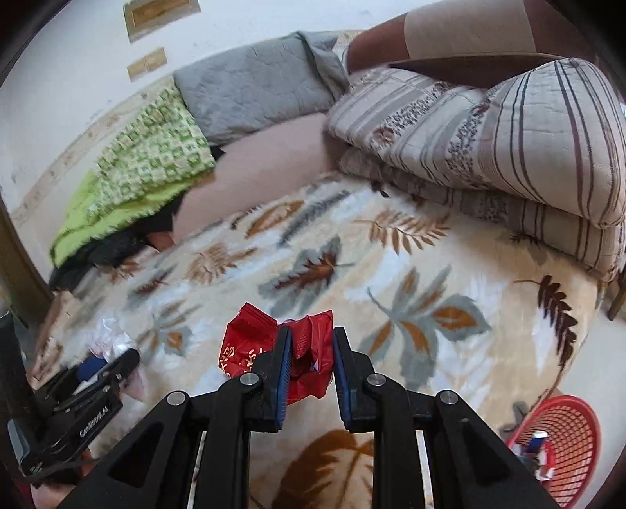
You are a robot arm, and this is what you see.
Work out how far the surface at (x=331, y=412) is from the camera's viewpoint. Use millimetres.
185 millimetres

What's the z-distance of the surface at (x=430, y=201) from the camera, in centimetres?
42.5 centimetres

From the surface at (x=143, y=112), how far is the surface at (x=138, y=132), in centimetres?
8.5 centimetres

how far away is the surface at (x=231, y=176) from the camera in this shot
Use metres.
0.642 metres

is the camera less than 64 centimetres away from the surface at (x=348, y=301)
yep

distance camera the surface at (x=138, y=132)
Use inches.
23.7 inches

